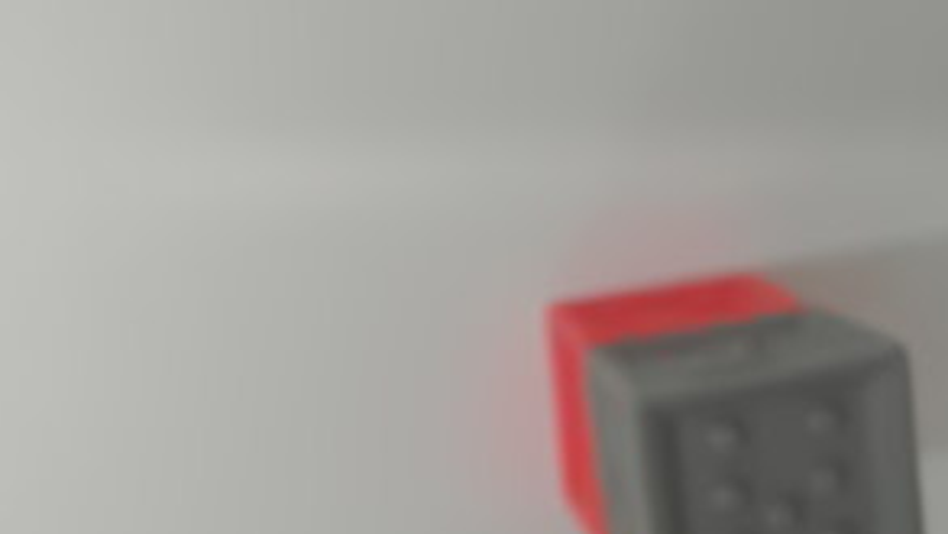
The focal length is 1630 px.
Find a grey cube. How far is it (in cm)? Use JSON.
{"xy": [758, 445], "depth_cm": 32.9}
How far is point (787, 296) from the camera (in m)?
0.396
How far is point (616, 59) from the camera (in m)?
0.411
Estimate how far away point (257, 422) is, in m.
0.427
